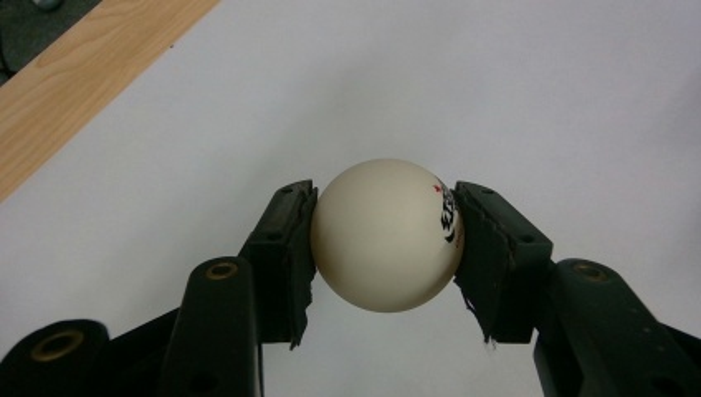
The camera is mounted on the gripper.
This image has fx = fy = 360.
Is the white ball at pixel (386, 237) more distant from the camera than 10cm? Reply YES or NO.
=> NO.
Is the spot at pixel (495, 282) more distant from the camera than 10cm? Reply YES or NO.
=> NO.
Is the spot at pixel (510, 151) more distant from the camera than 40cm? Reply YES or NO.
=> NO.
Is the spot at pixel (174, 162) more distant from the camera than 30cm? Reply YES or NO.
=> NO.
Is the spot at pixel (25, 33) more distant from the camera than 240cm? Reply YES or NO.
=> NO.
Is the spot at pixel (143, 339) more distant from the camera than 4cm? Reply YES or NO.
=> YES.
